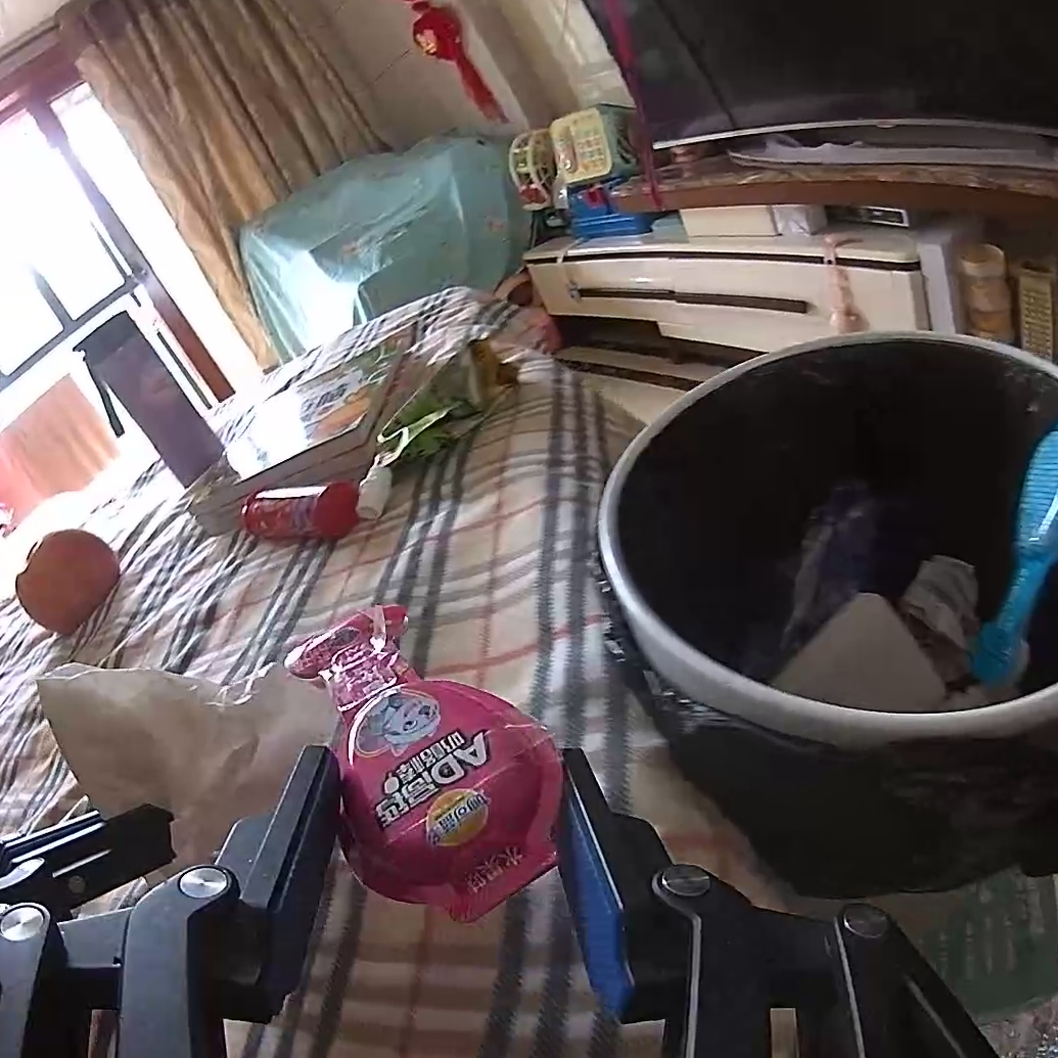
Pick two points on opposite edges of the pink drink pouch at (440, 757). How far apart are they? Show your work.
Physical size ~ 3.9 cm
Opposite edges: (342, 788), (542, 727)
Size in pixels = sqrt((542 - 342)**2 + (788 - 727)**2) = 209 px
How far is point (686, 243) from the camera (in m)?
1.085
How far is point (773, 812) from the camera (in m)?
0.131
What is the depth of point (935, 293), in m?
0.665
